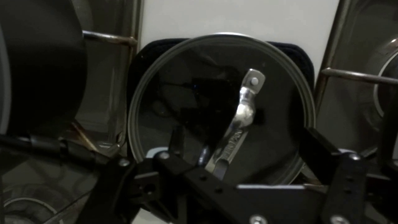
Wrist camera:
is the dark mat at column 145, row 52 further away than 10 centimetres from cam yes
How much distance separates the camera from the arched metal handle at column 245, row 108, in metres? about 0.186 metres
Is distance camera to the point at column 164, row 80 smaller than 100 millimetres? no
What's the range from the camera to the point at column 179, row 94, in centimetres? about 21.3 centimetres
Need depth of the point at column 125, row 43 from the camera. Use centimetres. about 18.5 centimetres
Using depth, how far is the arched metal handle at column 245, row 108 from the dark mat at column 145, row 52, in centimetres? about 10.1 centimetres
